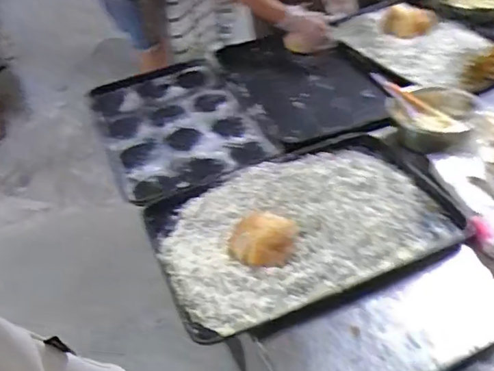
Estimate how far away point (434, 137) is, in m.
1.180
